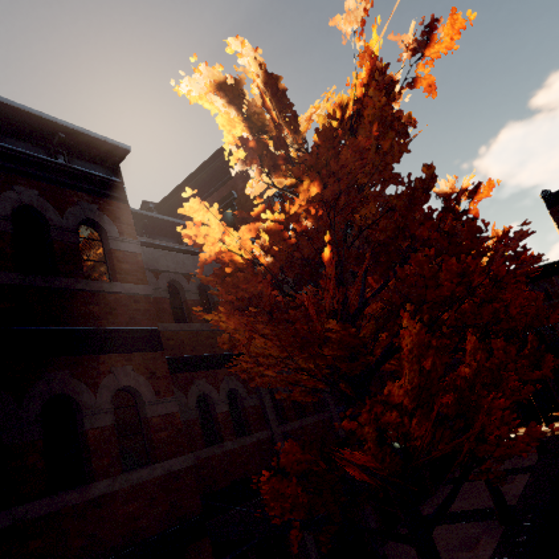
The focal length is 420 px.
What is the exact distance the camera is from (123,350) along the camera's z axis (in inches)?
241

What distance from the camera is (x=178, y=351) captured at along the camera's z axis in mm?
9150

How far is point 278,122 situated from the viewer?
7.05m

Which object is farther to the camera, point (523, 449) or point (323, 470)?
point (323, 470)

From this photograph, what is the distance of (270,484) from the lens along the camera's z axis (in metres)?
5.97

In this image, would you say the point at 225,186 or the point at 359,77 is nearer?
the point at 359,77

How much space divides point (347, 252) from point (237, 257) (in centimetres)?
162

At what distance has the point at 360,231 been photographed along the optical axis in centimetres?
713

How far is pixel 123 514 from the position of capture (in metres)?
5.02

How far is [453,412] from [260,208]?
4893 mm

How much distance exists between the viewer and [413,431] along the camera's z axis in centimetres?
605

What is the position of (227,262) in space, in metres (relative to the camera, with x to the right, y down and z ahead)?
(-0.85, -0.25, 6.73)

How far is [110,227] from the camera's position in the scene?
7.00m

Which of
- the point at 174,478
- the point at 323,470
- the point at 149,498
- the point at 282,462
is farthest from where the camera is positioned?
the point at 282,462

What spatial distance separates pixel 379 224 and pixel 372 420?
3198 millimetres

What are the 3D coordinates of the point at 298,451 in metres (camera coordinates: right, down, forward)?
(0.33, 3.12, 7.53)

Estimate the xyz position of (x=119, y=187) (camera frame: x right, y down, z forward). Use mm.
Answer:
(-2839, -1616, 7408)

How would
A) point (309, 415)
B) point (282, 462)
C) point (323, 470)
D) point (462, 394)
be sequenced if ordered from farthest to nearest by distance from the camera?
point (309, 415) → point (282, 462) → point (323, 470) → point (462, 394)

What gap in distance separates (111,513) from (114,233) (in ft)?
14.0

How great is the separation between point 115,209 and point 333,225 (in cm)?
390

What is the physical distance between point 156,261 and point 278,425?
5043mm

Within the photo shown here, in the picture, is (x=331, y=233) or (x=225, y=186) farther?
(x=225, y=186)

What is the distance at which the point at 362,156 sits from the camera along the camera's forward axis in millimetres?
5099
